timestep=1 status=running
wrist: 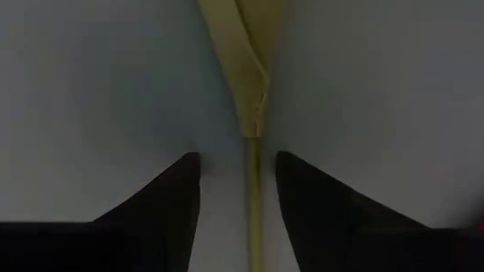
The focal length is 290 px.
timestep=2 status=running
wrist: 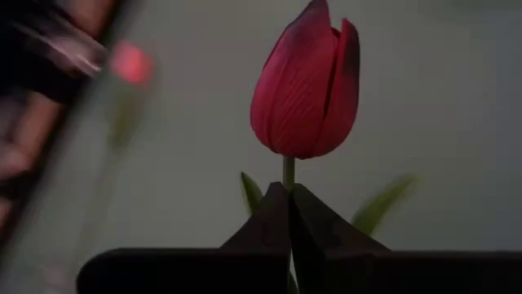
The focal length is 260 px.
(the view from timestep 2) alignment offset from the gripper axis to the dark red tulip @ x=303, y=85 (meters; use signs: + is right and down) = (+0.002, -0.045)
